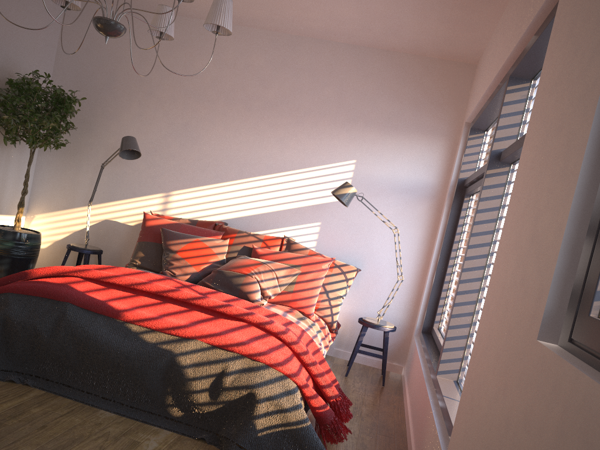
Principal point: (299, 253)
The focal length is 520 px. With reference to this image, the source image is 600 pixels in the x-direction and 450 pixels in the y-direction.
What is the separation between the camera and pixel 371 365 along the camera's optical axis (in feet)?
16.1

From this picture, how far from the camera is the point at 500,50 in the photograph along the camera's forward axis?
3303mm

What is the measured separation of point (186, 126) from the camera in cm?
515

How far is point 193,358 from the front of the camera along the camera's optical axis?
9.14 ft

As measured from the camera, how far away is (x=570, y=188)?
1304 mm

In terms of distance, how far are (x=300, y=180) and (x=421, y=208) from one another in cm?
117

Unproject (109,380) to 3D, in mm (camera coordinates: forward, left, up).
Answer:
(2826, 1036, -692)

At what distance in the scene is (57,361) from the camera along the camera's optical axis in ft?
9.42

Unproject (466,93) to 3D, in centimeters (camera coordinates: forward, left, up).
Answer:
(469, -150, 145)

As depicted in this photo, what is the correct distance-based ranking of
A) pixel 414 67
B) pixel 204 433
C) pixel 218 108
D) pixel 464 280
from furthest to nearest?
pixel 218 108 → pixel 414 67 → pixel 464 280 → pixel 204 433

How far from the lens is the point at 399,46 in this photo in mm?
4647

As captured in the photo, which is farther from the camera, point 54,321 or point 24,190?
point 24,190

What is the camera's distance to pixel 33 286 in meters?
3.05

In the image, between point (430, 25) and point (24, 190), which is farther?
point (24, 190)

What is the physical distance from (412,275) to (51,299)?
3.08 meters

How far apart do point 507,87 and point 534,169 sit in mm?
1531

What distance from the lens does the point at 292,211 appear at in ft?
16.4

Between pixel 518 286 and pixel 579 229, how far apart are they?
343mm

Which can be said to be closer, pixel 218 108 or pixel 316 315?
pixel 316 315

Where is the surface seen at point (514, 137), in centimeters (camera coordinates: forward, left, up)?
(301, -124, 67)

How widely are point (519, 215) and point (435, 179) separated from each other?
10.1ft

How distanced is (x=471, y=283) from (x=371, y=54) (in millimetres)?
2703

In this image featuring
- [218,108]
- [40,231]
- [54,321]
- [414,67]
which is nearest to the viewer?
[54,321]
